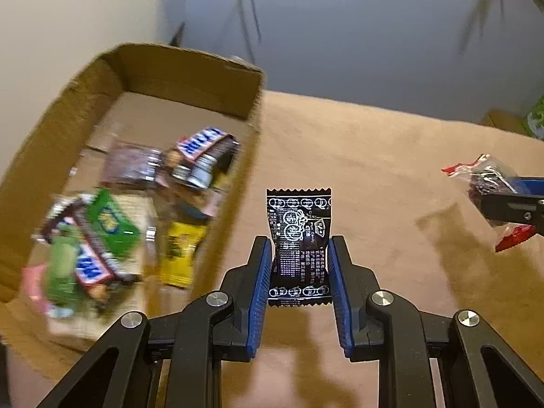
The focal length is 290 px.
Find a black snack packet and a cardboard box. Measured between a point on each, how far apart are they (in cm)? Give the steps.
Black snack packet: pixel (299, 234), depth ~ 11.7 cm
Cardboard box: pixel (240, 160), depth ~ 17.3 cm
Gap across the image ~ 4.9 cm
Depth gap = 17.3 - 11.7 = 5.6 cm
Distance = sqrt(gap across the image**2 + depth gap**2) = sqrt(4.9**2 + 5.6**2) = 7.4 cm
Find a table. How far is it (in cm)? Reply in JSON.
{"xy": [375, 151], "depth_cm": 26.8}
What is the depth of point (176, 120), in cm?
24.5
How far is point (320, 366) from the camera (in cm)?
16.0
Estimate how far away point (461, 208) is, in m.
0.250
